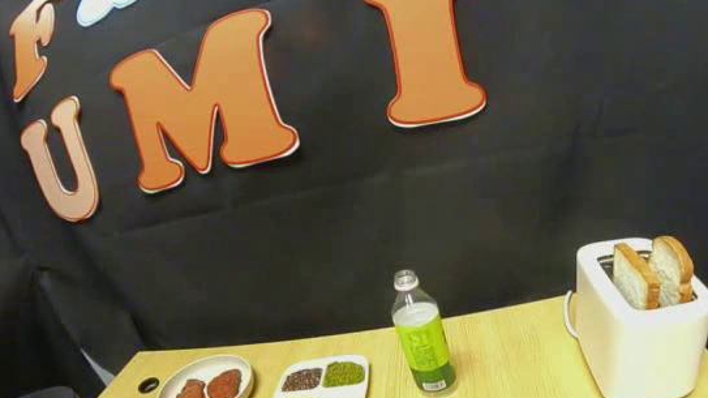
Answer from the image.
In this photo, of point (x=344, y=78) and point (x=588, y=312), the one closer to the camera is point (x=588, y=312).
Point (x=373, y=142) is at a depth of 71.7cm.
In camera coordinates, point (x=494, y=43) has a depth of 63.8cm.
Seen from the camera, point (x=532, y=55) lies at a depth of 63.2cm.
From point (x=406, y=302) to point (x=344, y=78) it is 42.9cm.
